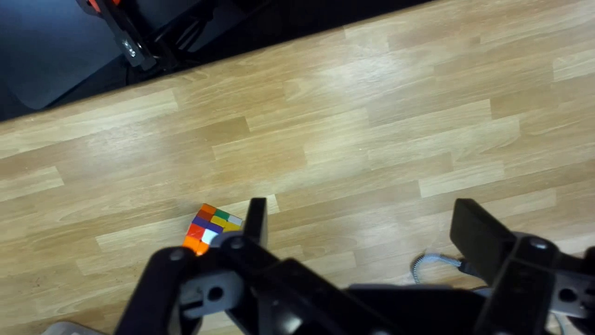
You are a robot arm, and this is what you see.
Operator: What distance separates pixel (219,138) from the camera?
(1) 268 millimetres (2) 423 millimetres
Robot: 2
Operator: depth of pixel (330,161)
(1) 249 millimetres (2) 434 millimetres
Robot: 2
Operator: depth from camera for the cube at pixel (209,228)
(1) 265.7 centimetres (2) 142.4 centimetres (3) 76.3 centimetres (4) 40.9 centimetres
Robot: 4
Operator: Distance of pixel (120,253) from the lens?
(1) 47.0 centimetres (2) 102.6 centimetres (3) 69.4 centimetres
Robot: 1
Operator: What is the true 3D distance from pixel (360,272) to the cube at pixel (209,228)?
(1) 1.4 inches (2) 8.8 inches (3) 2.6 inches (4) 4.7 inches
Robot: 2
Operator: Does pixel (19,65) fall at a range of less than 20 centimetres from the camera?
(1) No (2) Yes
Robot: 1
